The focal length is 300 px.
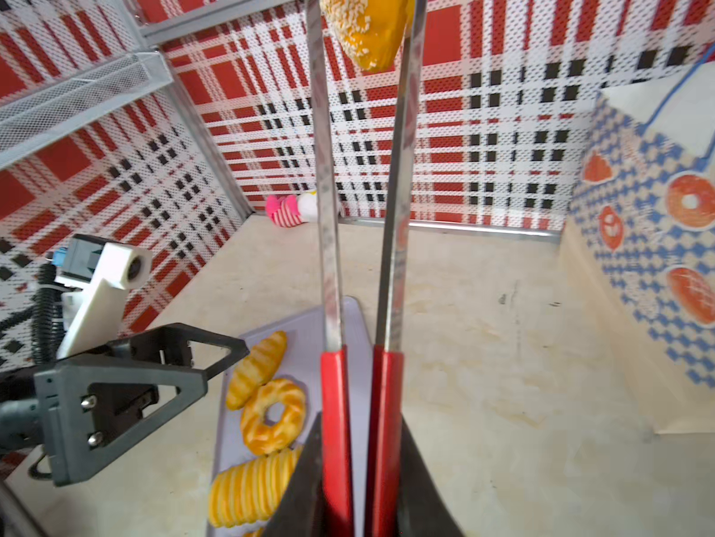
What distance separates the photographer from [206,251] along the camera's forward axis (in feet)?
2.929

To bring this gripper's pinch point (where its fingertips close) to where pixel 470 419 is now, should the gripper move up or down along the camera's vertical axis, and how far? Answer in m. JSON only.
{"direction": "down", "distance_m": 0.143}

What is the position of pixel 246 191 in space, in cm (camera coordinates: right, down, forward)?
(-34.3, -22.4, 93.2)

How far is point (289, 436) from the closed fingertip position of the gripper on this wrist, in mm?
398

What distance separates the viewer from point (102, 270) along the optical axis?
0.225 m

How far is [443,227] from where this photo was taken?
689mm

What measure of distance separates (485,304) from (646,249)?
23.8 centimetres

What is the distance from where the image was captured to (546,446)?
0.371 m

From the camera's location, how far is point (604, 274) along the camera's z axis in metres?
0.393

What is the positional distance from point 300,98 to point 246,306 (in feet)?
1.447

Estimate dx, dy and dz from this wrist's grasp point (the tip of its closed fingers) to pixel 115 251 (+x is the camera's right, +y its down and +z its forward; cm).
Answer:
(-18.3, -6.1, 13.2)

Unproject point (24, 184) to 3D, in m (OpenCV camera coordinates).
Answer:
(-0.607, -0.144, 0.546)

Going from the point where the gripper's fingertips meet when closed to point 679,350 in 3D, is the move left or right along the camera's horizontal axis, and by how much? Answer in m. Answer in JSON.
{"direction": "right", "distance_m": 0.321}

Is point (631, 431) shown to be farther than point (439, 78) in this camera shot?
No

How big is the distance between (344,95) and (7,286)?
70.6cm

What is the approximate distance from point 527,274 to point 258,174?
0.721 m

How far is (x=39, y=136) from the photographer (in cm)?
50.5

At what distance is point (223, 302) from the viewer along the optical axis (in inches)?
27.39

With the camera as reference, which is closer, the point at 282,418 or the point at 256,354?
the point at 282,418

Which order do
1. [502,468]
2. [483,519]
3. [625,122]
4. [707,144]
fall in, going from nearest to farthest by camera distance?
[707,144] → [625,122] → [483,519] → [502,468]

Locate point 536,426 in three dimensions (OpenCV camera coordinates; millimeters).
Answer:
(230, 189, 389)

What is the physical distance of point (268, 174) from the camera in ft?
2.778

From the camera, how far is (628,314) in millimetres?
356

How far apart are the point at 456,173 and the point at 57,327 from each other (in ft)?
2.108

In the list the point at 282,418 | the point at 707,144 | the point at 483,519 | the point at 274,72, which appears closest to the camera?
the point at 707,144

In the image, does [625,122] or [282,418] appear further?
[282,418]

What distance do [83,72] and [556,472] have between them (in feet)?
3.219
